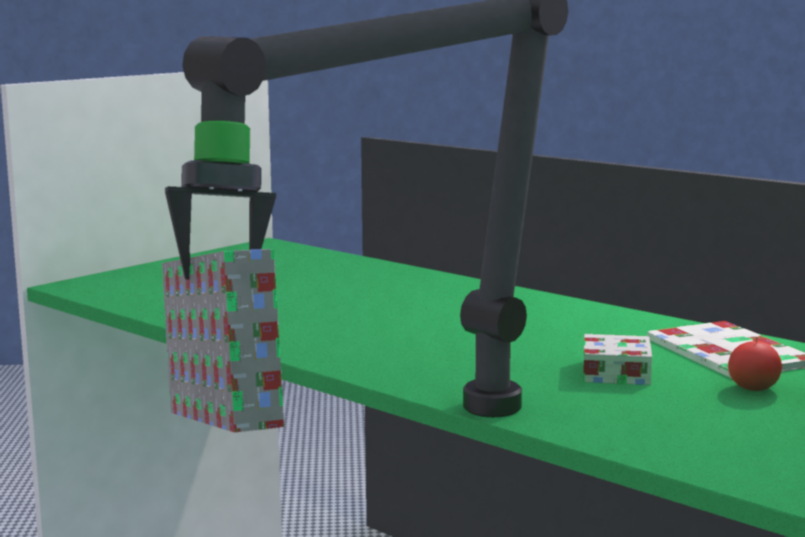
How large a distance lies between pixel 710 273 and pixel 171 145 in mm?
1246

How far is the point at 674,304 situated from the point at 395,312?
2.364ft

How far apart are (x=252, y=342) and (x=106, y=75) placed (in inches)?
150.69

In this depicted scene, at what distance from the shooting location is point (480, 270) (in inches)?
119.43

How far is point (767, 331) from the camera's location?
2.529 metres

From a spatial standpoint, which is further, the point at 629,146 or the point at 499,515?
the point at 629,146

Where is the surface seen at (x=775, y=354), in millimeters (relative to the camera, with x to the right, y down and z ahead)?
(570, 132, 1824)

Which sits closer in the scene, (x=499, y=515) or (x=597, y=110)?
(x=499, y=515)

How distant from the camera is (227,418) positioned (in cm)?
125.2

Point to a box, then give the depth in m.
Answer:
(225, 340), 1.246 m

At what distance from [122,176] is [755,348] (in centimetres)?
146.8

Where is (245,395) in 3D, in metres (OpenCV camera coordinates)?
(-0.163, 0.132, 1.236)

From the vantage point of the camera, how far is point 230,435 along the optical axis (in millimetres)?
3013

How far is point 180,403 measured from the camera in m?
1.443

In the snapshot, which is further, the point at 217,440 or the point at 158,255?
the point at 217,440

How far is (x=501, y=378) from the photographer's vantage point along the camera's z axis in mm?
1745

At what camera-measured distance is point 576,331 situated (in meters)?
2.172

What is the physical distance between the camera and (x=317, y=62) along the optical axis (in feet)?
4.754
